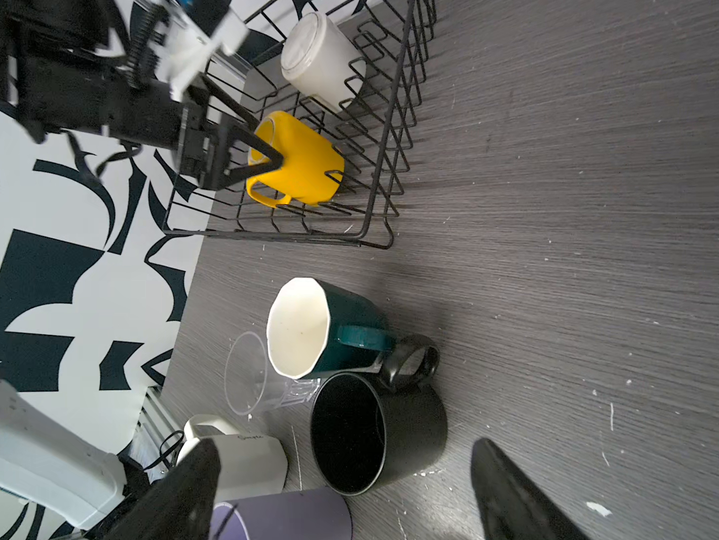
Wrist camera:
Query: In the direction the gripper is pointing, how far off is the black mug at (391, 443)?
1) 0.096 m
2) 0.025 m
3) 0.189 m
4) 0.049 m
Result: 1
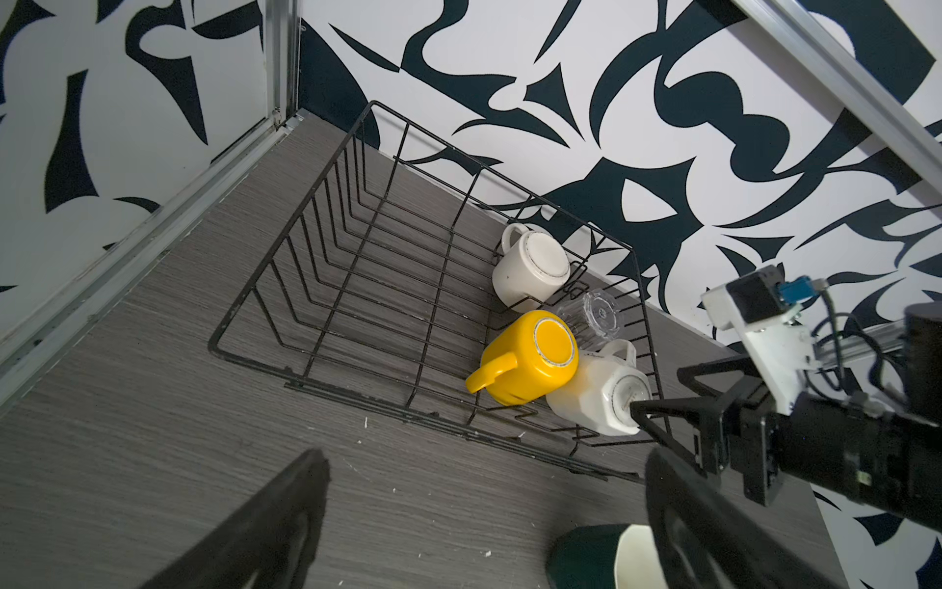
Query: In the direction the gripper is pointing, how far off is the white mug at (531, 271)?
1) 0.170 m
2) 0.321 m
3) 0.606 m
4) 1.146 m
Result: 2
